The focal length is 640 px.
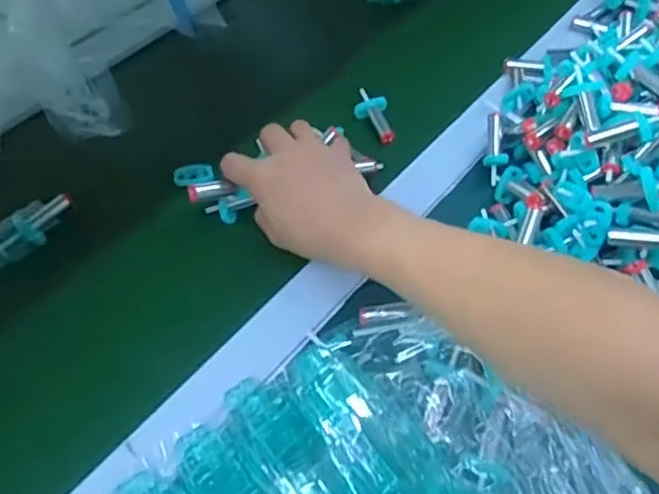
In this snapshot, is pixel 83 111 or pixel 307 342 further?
pixel 83 111

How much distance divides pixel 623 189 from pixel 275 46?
558 mm

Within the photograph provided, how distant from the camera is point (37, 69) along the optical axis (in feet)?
1.76

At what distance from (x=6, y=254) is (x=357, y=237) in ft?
0.92

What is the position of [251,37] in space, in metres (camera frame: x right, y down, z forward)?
(-0.103, -0.278, 0.837)

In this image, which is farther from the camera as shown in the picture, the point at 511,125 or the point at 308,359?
the point at 511,125

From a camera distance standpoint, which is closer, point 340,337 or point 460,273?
point 460,273

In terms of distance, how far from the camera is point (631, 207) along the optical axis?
45.0 cm

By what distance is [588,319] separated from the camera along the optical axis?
293 millimetres

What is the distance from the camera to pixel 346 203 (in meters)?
0.44

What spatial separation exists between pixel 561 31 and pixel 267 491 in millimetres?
518

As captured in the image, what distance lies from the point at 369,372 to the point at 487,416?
0.259ft

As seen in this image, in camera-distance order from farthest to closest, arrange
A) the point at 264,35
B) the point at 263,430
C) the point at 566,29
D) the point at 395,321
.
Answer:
the point at 264,35 > the point at 566,29 > the point at 395,321 > the point at 263,430

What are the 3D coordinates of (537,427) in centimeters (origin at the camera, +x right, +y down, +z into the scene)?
(12.9, 11.2, 39.5)

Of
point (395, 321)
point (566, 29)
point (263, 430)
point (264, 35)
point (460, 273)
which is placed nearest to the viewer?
point (460, 273)

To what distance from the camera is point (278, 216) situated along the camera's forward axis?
46.1 centimetres

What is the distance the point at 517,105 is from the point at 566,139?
0.312 ft

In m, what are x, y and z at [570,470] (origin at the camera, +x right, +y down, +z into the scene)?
(0.146, 0.134, 0.385)

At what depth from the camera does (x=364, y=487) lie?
0.39 meters

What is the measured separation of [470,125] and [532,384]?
30.0 centimetres

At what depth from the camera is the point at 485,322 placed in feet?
1.13

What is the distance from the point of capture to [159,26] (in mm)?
627

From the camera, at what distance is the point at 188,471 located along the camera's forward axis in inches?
15.41
